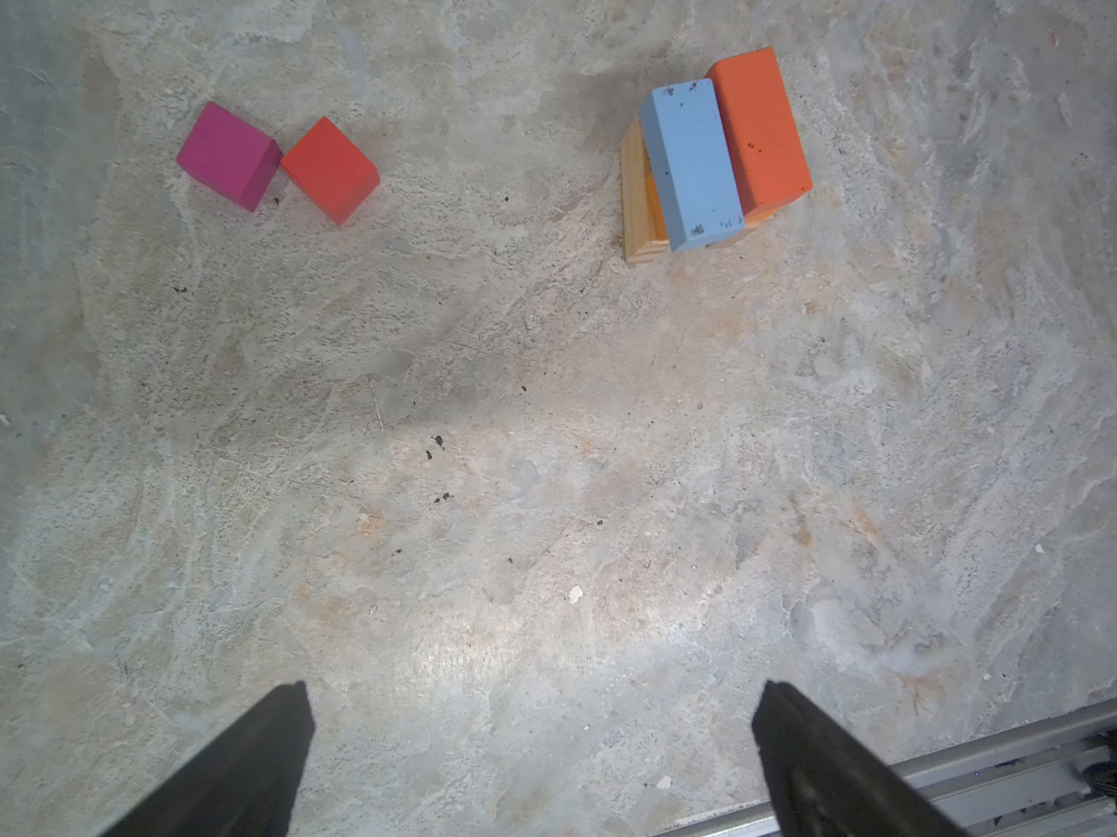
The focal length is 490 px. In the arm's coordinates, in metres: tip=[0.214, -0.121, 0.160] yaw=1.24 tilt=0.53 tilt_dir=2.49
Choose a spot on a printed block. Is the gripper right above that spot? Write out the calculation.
Printed block: at (327, 166)
Going straight down, the gripper lands at: (473, 547)
Error right in the image: about -0.067 m
Error up in the image: about 0.167 m
Image right, in the arm's axes = (cos(yaw), sin(yaw)) = (cos(1.24), sin(1.24)) = (0.325, 0.946)
Image up, in the arm's axes = (-sin(yaw), cos(yaw)) = (-0.946, 0.325)
Move = error right * image right + error up * image up = -0.067 * (0.325, 0.946) + 0.167 * (-0.946, 0.325) = (-0.180, -0.009) m
Target = tip + move = (0.214, -0.121) + (-0.180, -0.009) = (0.034, -0.130) m
Length of the move = sqrt((-0.180)^2 + (-0.009)^2) = 0.180 m
Lined up (within 0.02 m)? 0.180 >= 0.02, so no
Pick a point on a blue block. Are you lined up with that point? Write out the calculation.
Blue block: at (681, 120)
Going straight down, the gripper lands at: (473, 547)
Error right in the image: about 0.083 m
Error up in the image: about 0.176 m
Image right, in the arm's axes = (cos(yaw), sin(yaw)) = (cos(1.24), sin(1.24)) = (0.325, 0.946)
Image up, in the arm's axes = (-sin(yaw), cos(yaw)) = (-0.946, 0.325)
Move = error right * image right + error up * image up = 0.083 * (0.325, 0.946) + 0.176 * (-0.946, 0.325) = (-0.140, 0.136) m
Target = tip + move = (0.214, -0.121) + (-0.140, 0.136) = (0.074, 0.015) m
Length of the move = sqrt((-0.140)^2 + 0.136^2) = 0.195 m
Lined up (within 0.02 m)? 0.195 >= 0.02, so no
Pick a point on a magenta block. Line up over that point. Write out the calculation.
Magenta block: at (230, 157)
Going straight down, the gripper lands at: (473, 547)
Error right in the image: about -0.106 m
Error up in the image: about 0.168 m
Image right, in the arm's axes = (cos(yaw), sin(yaw)) = (cos(1.24), sin(1.24)) = (0.325, 0.946)
Image up, in the arm's axes = (-sin(yaw), cos(yaw)) = (-0.946, 0.325)
Move = error right * image right + error up * image up = -0.106 * (0.325, 0.946) + 0.168 * (-0.946, 0.325) = (-0.193, -0.046) m
Target = tip + move = (0.214, -0.121) + (-0.193, -0.046) = (0.021, -0.167) m
Length of the move = sqrt((-0.193)^2 + (-0.046)^2) = 0.198 m
Already lined up (within 0.02 m)? 0.198 >= 0.02, so no
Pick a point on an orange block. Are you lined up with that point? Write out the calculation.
Orange block: at (754, 102)
Going straight down, the gripper lands at: (473, 547)
Error right in the image: about 0.117 m
Error up in the image: about 0.186 m
Image right, in the arm's axes = (cos(yaw), sin(yaw)) = (cos(1.24), sin(1.24)) = (0.325, 0.946)
Image up, in the arm's axes = (-sin(yaw), cos(yaw)) = (-0.946, 0.325)
Move = error right * image right + error up * image up = 0.117 * (0.325, 0.946) + 0.186 * (-0.946, 0.325) = (-0.138, 0.171) m
Target = tip + move = (0.214, -0.121) + (-0.138, 0.171) = (0.076, 0.050) m
Length of the move = sqrt((-0.138)^2 + 0.171^2) = 0.220 m
Lined up (within 0.02 m)? 0.220 >= 0.02, so no
